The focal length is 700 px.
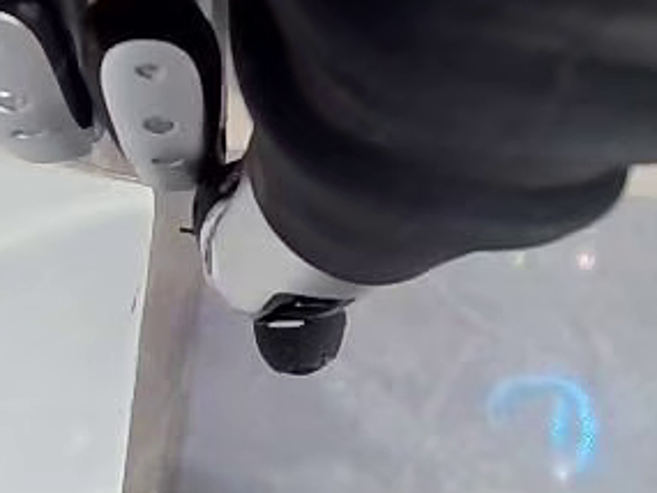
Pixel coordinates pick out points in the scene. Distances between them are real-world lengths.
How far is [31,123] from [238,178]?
4.0cm

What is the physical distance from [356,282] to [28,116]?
2.50 inches

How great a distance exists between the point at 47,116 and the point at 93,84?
14 millimetres

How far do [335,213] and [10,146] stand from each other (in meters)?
0.071

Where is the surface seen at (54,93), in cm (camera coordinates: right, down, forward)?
(-4.5, -2.5, 11.0)

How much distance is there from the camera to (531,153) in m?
0.070

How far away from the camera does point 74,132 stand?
123mm

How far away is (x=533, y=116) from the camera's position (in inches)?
2.61

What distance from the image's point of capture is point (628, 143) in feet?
0.227

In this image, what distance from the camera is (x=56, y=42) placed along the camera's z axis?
0.336ft

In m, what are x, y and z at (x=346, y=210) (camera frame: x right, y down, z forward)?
(0.002, -0.004, 0.081)

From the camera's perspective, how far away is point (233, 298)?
0.120m

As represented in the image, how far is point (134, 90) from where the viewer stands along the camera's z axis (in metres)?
0.107

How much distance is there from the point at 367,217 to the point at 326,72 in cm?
2.0

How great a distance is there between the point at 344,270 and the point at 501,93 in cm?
3.9

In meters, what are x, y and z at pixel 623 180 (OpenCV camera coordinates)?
(0.030, -0.007, 0.076)

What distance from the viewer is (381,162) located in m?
0.074

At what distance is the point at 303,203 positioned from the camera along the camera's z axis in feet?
0.275
